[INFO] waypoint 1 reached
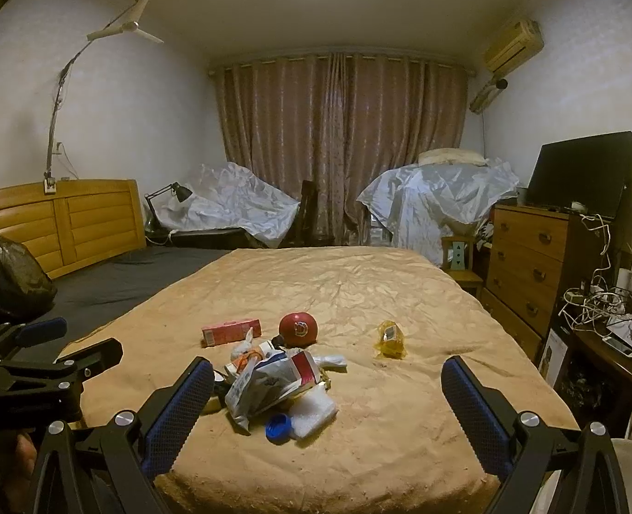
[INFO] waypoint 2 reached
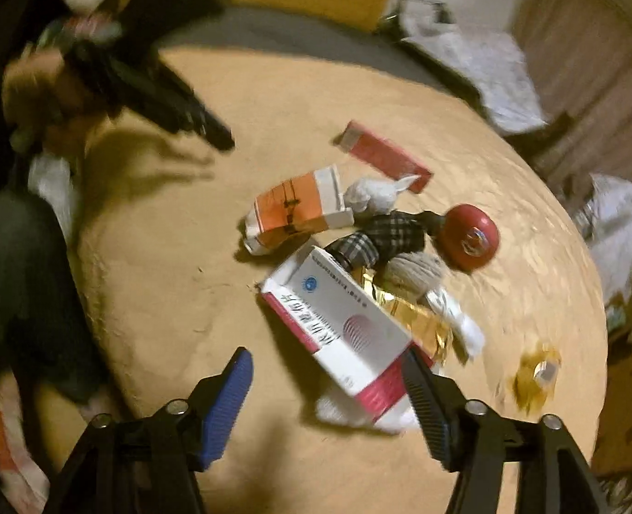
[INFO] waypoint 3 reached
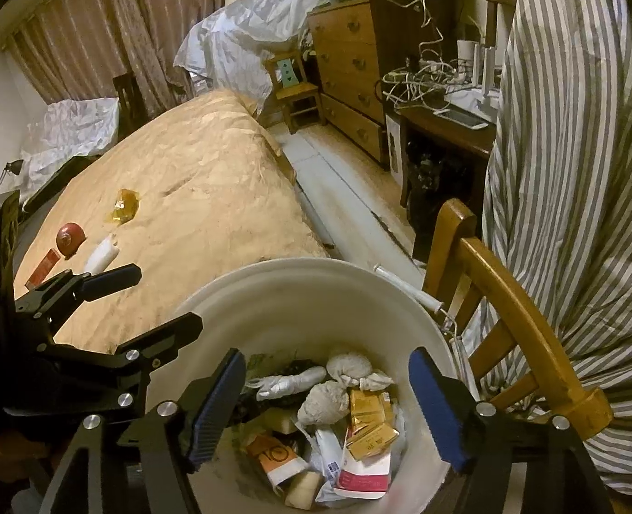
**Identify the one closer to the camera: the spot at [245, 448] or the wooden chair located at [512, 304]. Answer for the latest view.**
the wooden chair located at [512, 304]

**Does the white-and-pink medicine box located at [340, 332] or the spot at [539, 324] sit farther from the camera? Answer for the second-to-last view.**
the spot at [539, 324]

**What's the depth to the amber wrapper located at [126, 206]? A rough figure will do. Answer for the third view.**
0.49 metres

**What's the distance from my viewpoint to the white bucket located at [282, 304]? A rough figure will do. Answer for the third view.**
0.28 metres

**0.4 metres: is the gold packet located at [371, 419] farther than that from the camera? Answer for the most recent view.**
no

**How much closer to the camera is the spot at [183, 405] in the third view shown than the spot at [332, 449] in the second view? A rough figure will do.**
0.08 metres

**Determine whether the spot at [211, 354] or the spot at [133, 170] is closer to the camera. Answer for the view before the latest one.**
the spot at [211, 354]

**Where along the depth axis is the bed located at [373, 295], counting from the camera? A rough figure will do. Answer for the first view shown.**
0.85 metres

